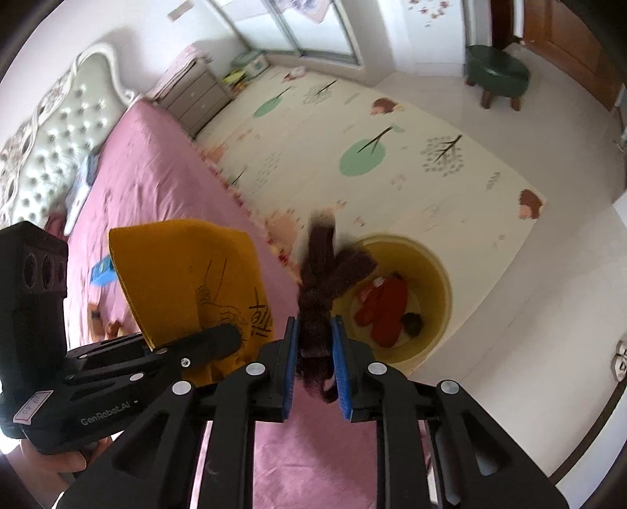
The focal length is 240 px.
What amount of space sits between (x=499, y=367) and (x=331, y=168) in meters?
0.966

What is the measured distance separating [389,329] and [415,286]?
14.7 centimetres

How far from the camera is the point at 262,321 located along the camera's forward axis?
0.156 metres

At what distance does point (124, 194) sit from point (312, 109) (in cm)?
96.2

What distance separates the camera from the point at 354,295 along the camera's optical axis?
72.4 centimetres

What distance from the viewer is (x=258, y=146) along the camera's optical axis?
111.7 centimetres

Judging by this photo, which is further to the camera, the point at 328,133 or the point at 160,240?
the point at 328,133

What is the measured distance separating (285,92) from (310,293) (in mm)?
1508

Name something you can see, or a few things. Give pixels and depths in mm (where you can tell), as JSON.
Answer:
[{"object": "pink bed", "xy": [156, 187], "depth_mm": 473}, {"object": "yellow round bin", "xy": [435, 266], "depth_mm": 455}, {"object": "green stool", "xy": [497, 74]}, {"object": "nightstand", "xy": [191, 98], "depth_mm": 1188}, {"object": "blue box", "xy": [102, 270]}, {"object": "patterned play mat", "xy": [353, 137], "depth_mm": 923}]

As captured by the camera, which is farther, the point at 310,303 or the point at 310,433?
the point at 310,433

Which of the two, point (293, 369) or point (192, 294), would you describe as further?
point (192, 294)

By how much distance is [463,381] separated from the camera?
0.584m

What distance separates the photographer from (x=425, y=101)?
2.777ft

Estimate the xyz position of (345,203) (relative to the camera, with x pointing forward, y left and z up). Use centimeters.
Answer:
(86.1, -12.3, 22.1)

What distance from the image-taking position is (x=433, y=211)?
0.734m

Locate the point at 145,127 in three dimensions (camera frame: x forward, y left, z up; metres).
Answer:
(0.709, 0.698, 0.573)

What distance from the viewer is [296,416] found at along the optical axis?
229mm

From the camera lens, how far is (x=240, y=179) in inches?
42.98
